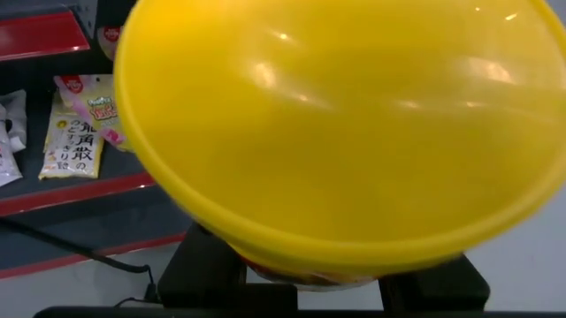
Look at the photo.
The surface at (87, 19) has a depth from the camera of 0.337 m.
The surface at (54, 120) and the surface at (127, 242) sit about 0.488 m from each other.
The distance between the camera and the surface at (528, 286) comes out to 0.978 m.
